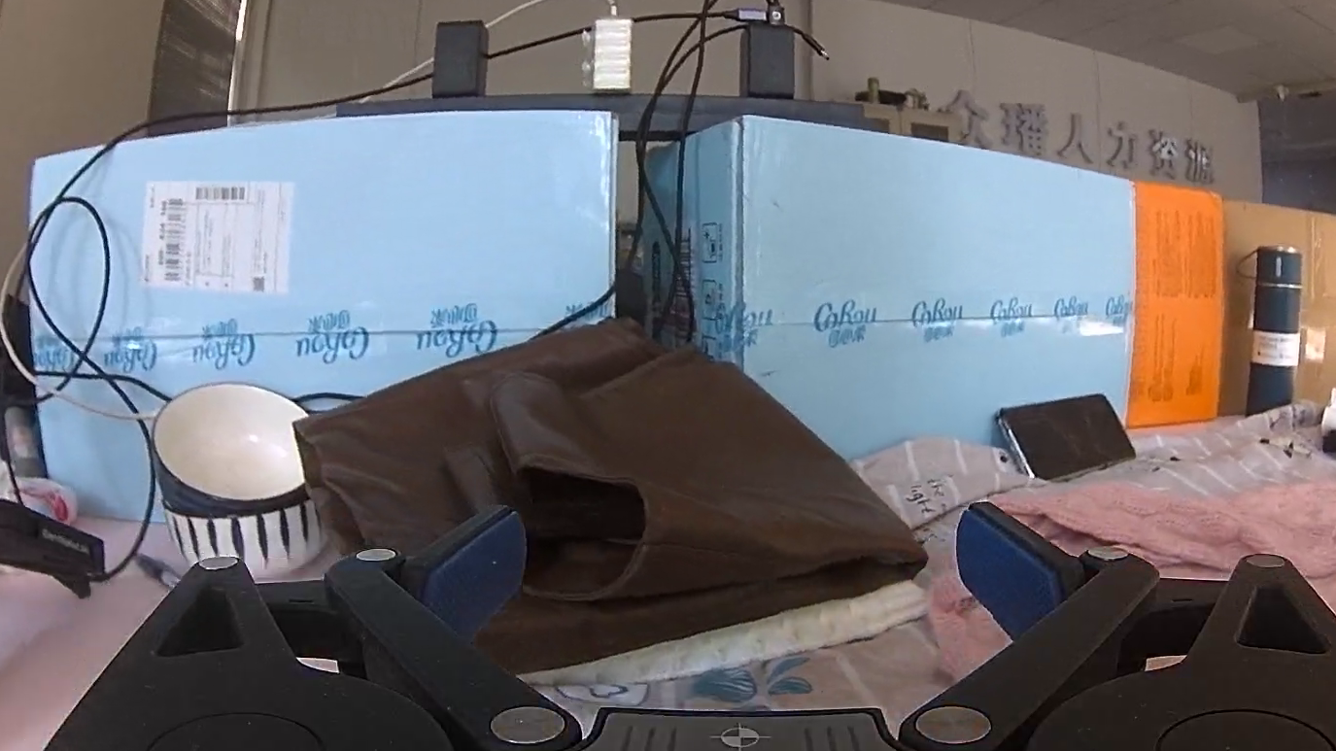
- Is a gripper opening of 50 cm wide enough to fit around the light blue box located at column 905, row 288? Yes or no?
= Yes
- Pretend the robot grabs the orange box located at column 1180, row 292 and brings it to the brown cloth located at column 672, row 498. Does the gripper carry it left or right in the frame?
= left
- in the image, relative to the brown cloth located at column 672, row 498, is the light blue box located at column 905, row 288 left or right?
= right
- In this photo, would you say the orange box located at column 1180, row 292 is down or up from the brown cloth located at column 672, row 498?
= up
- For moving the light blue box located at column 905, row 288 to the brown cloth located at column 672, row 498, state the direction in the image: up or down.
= down
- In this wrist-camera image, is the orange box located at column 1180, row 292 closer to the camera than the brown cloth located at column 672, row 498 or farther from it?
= farther
